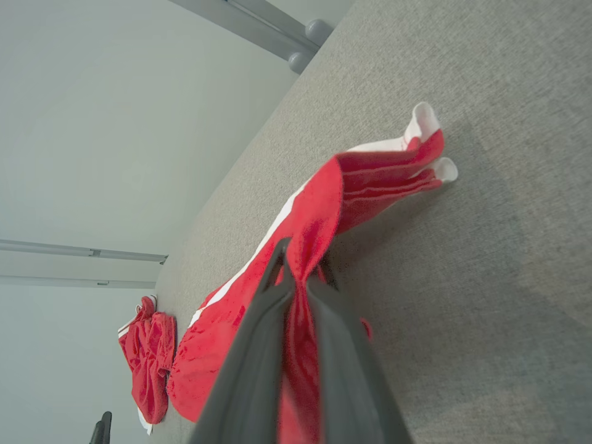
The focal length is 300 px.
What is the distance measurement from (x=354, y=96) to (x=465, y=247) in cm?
13.0

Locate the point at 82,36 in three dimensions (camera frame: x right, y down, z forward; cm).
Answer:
(-33.7, -29.3, 45.5)

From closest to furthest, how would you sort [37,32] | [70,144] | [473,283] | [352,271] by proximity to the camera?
[473,283], [352,271], [37,32], [70,144]

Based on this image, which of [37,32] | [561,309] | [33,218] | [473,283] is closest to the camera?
[561,309]

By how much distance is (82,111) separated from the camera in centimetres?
56.2

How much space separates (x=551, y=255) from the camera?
0.113 metres

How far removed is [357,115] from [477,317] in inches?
5.56

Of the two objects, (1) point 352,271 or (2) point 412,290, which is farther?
(1) point 352,271

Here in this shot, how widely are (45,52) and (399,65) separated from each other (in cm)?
57.5

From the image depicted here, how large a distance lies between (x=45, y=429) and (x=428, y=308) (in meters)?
1.035

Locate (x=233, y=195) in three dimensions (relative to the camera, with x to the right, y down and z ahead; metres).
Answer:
(-0.075, -0.032, 0.363)

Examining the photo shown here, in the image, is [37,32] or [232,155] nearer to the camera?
[37,32]

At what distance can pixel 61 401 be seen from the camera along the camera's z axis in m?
0.770

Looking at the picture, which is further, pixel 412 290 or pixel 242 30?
pixel 242 30

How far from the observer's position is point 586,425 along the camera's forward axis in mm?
99

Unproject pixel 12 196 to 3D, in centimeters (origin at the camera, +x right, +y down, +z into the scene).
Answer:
(-70.6, -6.4, 71.6)

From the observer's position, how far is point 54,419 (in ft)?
2.449

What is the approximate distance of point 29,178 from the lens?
67.6 cm

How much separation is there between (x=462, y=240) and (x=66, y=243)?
1.112 metres

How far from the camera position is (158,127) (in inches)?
24.67

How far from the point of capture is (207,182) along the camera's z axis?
0.798 meters

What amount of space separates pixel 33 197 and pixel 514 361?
976mm

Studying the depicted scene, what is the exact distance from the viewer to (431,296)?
14.7 cm
